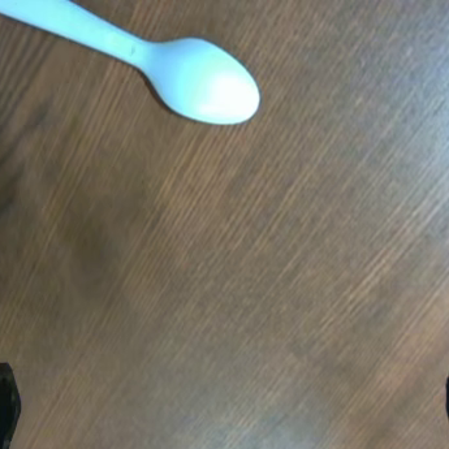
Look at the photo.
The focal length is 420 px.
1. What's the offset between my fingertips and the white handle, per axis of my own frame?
Left 2.8 inches, up 3.1 inches, forward 5.7 inches.
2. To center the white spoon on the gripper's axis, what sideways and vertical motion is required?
Left 0.3 inches, up 2.1 inches.
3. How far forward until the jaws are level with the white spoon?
About 5.1 inches.
